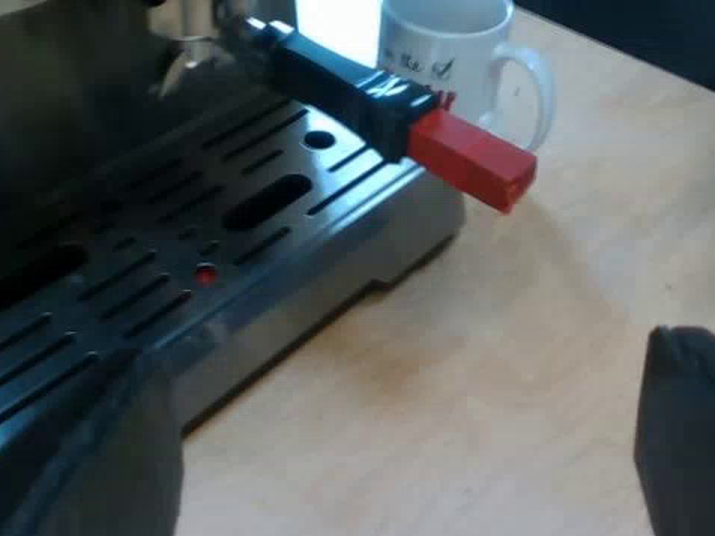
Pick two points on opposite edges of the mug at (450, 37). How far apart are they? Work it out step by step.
Physical span ≈ 11.5 cm
Edge pixels: (381, 3), (553, 89)
Apparent span = sqrt((553 - 381)^2 + (89 - 3)^2) = 192 px
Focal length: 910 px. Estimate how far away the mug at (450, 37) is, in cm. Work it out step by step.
Distance from the camera = focal length * physical span / apparent span = 910 * 11.5 / 192 = 54.5 cm
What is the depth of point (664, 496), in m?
0.112
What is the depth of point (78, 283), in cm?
40.5
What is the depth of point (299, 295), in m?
0.423
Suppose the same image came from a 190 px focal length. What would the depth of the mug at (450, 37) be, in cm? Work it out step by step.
Distance from the camera = focal length * physical span / apparent span = 190 * 11.5 / 192 = 11.4 cm
